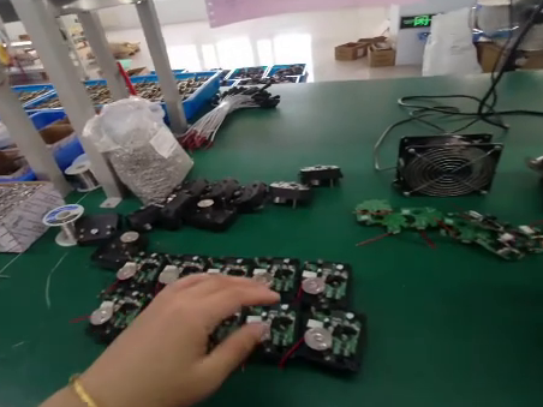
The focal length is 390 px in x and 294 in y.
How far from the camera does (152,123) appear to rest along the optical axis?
61.6 centimetres

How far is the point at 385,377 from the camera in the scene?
43.6cm

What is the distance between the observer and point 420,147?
0.57m

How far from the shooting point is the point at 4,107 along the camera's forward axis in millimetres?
537

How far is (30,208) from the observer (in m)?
0.57

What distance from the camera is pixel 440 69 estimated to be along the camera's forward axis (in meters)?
2.96

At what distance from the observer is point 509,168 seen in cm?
70.0

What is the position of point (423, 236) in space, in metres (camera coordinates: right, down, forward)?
(0.190, 0.050, 0.540)

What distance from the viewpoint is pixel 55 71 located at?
1.534ft

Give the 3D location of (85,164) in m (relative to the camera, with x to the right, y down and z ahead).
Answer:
(-0.349, -0.096, 0.691)

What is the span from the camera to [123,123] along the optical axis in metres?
0.59

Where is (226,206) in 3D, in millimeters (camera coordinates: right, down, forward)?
(-70, 3, 598)
